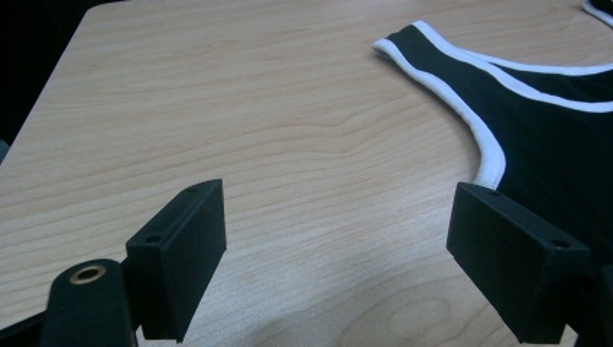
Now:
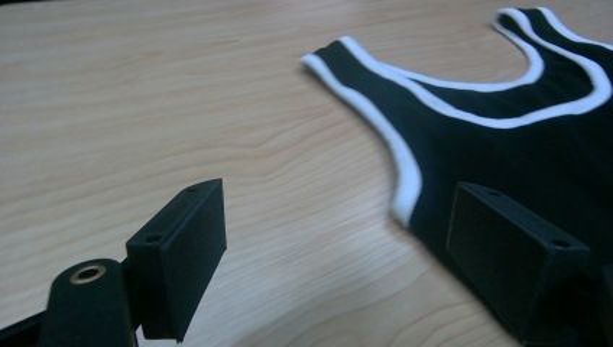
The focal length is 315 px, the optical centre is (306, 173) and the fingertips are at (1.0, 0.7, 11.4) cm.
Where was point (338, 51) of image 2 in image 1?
[412, 36]
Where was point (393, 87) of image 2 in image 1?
[471, 71]
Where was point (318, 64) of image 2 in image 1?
[392, 48]
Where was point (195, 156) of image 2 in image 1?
[277, 133]
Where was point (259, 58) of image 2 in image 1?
[331, 44]
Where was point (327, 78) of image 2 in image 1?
[401, 62]
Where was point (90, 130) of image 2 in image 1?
[182, 109]
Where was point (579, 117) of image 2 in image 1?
out of view
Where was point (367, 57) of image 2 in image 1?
[443, 41]
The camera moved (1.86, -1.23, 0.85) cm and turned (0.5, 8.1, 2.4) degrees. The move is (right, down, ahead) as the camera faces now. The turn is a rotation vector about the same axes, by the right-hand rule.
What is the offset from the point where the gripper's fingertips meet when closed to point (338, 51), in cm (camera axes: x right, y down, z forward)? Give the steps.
Match in image 1: (412, 36)
Lens distortion: small
Corrected for the turn = (412, 36) rotated by (-0.5, -8.1, -2.4) degrees = (359, 41)
Parallax in x = 359 - 338 = 21 px
Pixels from centre = 359 - 306 = 53 px
Depth = (focal length * move right - pixels from centre * move ahead) / parallax = (315 * 1.86 - 53 * 0.85) / 21 = (585.9 - 45.05) / 21 = 540.85 / 21 = 25.8 cm
Right of the camera = (x - centre x) * depth / focal length = (338 - 306) * 25.8 / 315 = 2.6 cm
Down from the camera = (y - centre y) * depth / focal length = (51 - 173) * 25.8 / 315 = -10.0 cm
From the fingertips = (right, down, depth) - fingertips = (2.6, -10.0, 25.8) - (1.0, 0.7, 11.4) = (1.6, -10.7, 14.4) cm
If I closed now, would that point be between the fingertips? no
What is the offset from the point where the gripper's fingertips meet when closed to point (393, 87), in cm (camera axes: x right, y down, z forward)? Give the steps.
Match in image 1: (471, 71)
Lens distortion: small
Corrected for the turn = (471, 71) rotated by (-0.5, -8.1, -2.4) degrees = (414, 74)
Parallax in x = 414 - 393 = 21 px
Pixels from centre = 414 - 306 = 108 px
Depth = (focal length * move right - pixels from centre * move ahead) / parallax = (315 * 1.86 - 108 * 0.85) / 21 = (585.9 - 91.8) / 21 = 494.1 / 21 = 23.5 cm
Right of the camera = (x - centre x) * depth / focal length = (393 - 306) * 23.5 / 315 = 6.5 cm
Down from the camera = (y - centre y) * depth / focal length = (87 - 173) * 23.5 / 315 = -6.4 cm
From the fingertips = (right, down, depth) - fingertips = (6.5, -6.4, 23.5) - (1.0, 0.7, 11.4) = (5.5, -7.1, 12.1) cm
If I closed now, would that point be between the fingertips? no
